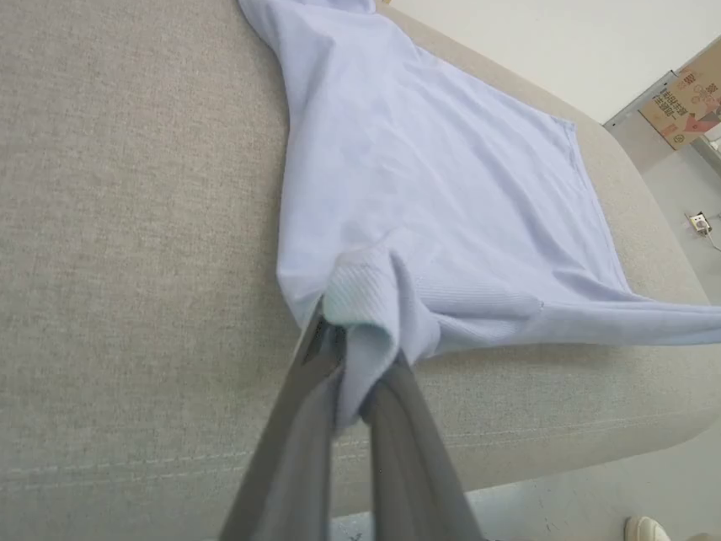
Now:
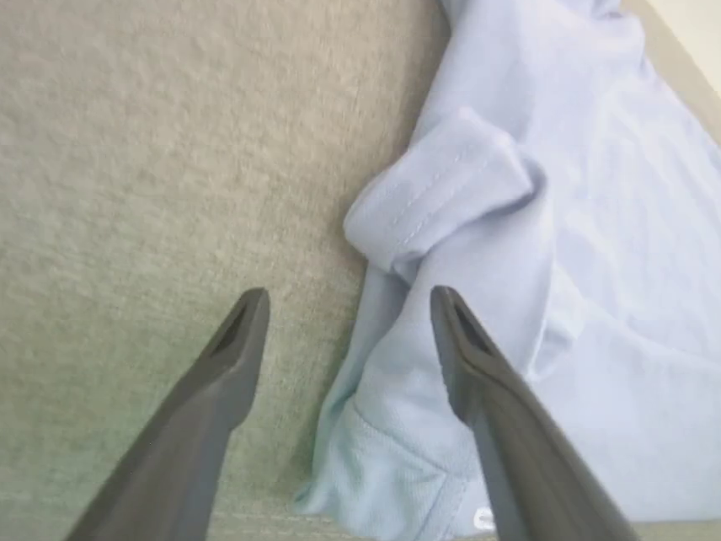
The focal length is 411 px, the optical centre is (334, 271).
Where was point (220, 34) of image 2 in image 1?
[109, 166]
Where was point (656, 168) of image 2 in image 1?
[461, 158]
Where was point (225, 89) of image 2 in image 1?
[120, 196]
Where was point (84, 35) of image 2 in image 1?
[29, 189]
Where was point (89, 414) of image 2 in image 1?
[81, 400]
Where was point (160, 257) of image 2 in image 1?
[103, 300]
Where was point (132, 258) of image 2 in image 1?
[86, 304]
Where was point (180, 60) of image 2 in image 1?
[88, 187]
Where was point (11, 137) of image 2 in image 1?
[1, 255]
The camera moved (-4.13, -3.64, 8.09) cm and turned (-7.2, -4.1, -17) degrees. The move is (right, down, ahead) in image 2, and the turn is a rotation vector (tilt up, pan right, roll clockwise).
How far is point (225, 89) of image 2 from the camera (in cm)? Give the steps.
Match in image 1: (120, 196)
Lens distortion: small
Without the rotation = (120, 196) rotated by (7.2, 4.1, 17) degrees = (187, 89)
Disparity in x = 187 - 225 = -38 px
Pixels from centre = 187 - 334 = -147 px
Depth = (focal length * move right - pixels from centre * move ahead) / disparity = (411 * (-4.13) - (-147) * 8.09) / (-38) = (-1697.43 - (-1189.23)) / (-38) = -508.2 / (-38) = 13.4 cm
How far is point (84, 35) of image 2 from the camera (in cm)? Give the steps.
Match in image 1: (29, 189)
Lens distortion: small
Without the rotation = (29, 189) rotated by (7.2, 4.1, 17) degrees = (103, 57)
Disparity in y = 57 - 35 = 22 px
Pixels from centre = 57 - 271 = -214 px
Depth = (focal length * move down - pixels from centre * move ahead) / disparity = (411 * (-3.64) - (-214) * 8.09) / 22 = (-1496.04 - (-1731.26)) / 22 = 235.22 / 22 = 10.7 cm
